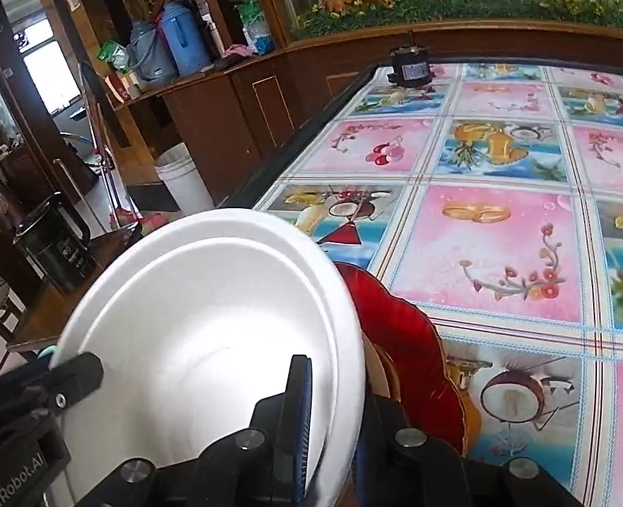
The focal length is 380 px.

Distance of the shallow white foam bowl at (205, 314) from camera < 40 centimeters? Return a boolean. true
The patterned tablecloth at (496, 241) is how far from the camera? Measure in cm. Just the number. 23.9
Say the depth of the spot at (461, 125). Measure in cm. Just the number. 38.3
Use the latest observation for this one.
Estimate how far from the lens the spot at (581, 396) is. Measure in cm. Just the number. 14.2
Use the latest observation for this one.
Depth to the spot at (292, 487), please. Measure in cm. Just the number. 6.5
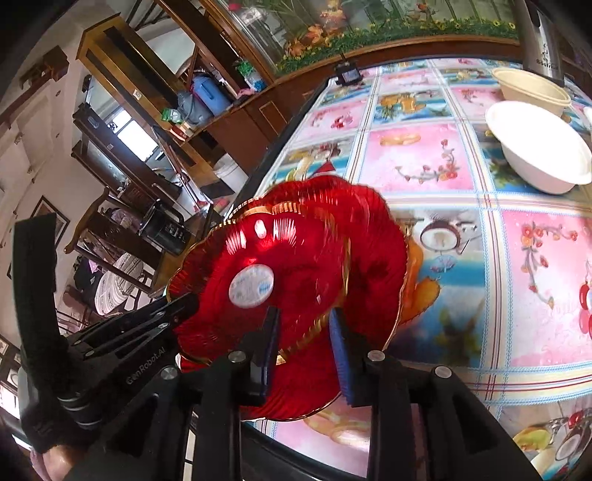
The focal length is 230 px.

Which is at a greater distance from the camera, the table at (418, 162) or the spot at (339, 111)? spot at (339, 111)
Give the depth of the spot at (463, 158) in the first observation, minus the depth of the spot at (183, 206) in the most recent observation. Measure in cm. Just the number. -244.0
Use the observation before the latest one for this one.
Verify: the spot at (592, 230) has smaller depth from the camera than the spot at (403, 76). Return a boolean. true
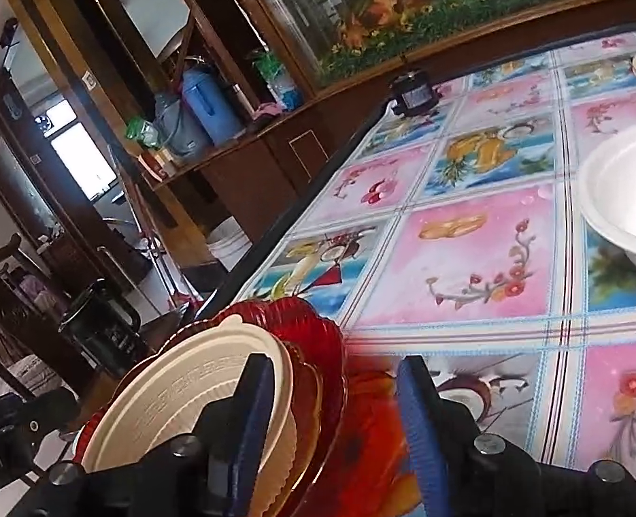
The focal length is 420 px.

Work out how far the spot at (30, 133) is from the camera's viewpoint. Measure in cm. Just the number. 304.7
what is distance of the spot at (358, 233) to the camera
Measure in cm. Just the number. 37.5
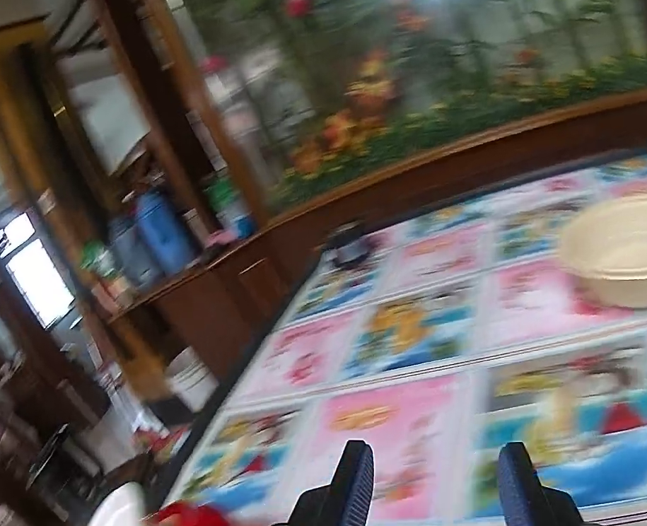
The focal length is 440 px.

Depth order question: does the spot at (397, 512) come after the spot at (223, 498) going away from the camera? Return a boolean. false
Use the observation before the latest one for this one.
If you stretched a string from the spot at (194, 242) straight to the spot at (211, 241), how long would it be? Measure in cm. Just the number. 23.7
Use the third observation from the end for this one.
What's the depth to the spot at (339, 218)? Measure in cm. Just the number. 17.3
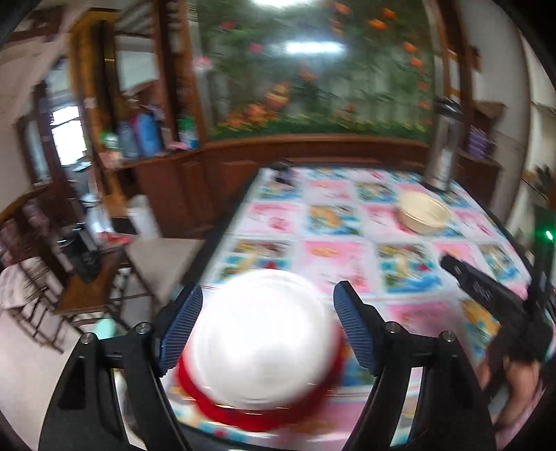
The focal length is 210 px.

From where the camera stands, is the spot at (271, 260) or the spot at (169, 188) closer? spot at (271, 260)
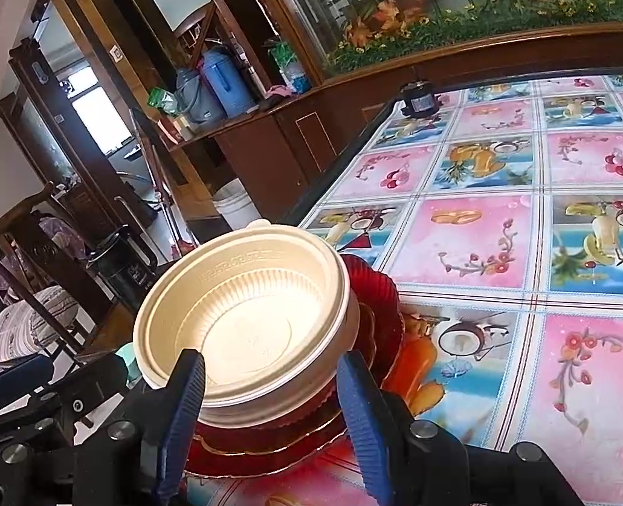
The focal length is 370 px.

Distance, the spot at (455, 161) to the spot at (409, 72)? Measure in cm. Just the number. 103.5
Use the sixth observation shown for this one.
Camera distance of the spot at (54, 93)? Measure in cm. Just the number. 286.2
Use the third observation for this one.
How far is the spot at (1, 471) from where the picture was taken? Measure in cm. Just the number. 10.9
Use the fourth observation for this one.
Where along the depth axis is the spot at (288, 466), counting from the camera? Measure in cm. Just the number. 32.6
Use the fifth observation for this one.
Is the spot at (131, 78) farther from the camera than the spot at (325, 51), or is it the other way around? spot at (131, 78)
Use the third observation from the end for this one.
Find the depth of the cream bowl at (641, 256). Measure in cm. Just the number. 31.0
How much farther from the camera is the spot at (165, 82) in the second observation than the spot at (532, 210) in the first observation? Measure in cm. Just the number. 110.8
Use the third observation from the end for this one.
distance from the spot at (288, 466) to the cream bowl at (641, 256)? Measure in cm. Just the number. 35.8
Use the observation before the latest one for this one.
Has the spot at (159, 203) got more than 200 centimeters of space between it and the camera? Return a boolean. false
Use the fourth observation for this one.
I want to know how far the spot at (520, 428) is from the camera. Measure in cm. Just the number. 23.3
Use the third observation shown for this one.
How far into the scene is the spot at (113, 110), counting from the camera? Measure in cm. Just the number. 192.8
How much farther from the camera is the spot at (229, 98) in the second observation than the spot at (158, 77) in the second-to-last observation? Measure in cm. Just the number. 18.3
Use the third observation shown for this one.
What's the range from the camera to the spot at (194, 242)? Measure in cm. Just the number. 231.9
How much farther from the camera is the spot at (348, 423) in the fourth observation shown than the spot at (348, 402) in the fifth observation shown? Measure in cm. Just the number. 16.0
